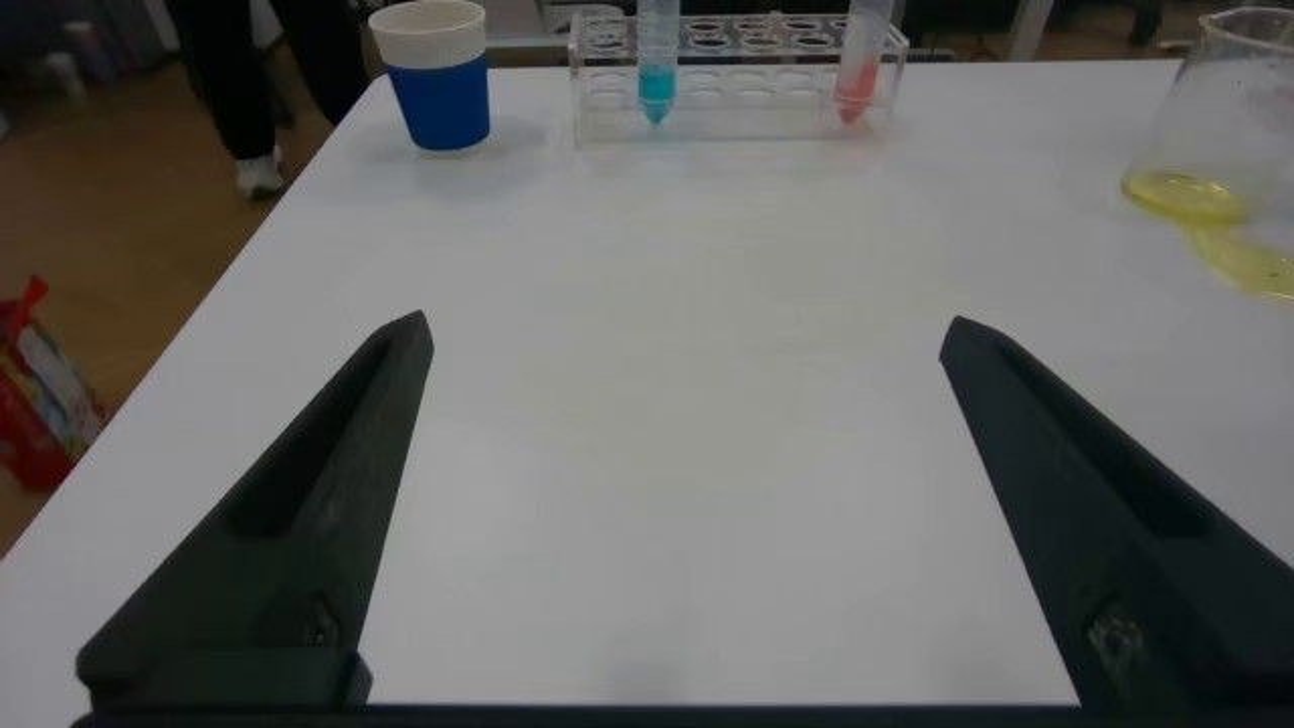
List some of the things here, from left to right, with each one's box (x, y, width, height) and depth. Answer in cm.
blue and white cup: [368, 0, 121, 152]; 41.9 cm
clear test tube rack: [568, 14, 340, 132]; 58.3 cm
plastic centrifuge tube: [637, 0, 42, 125]; 44.9 cm
plastic centrifuge tube: [835, 0, 59, 125]; 47.6 cm
glass beaker: [1122, 6, 172, 220]; 37.4 cm

